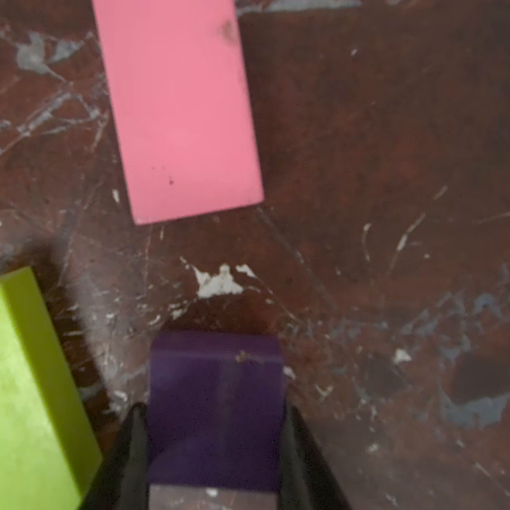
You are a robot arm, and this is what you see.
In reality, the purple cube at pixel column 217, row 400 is 3.0 cm wide.
